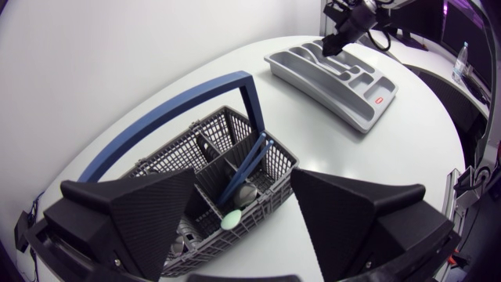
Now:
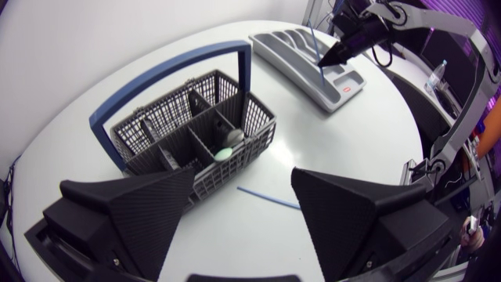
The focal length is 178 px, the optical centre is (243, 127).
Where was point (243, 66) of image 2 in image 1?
[249, 103]
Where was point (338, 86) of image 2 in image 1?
[369, 99]
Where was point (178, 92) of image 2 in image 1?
[183, 138]
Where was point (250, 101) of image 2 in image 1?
[267, 142]
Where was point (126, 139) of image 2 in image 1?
hidden
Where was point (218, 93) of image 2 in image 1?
[232, 132]
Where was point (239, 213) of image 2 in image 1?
[262, 265]
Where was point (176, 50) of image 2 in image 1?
[190, 83]
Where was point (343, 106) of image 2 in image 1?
[377, 122]
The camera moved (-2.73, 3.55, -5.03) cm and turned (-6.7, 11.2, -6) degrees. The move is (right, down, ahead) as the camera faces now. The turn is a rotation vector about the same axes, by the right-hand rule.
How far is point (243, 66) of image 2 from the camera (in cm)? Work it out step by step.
Match in image 1: (249, 103)
Lens distortion: small
Without the rotation = (249, 103) rotated by (6.7, -11.2, 6) degrees = (217, 80)
Disparity in x = 217 − 243 = -26 px
Pixels from centre = 217 − 243 = -26 px
Depth = (focal length × move right − pixels from centre × move ahead) / disparity = (178 × (-2.73) − (-26) × (-5.03)) / (-26) = (-485.94 − 130.78) / (-26) = -616.72 / (-26) = 23.7 cm
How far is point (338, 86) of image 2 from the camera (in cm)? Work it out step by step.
Match in image 1: (369, 99)
Lens distortion: too large to triangulate
Estimated depth ≈ 51.1 cm
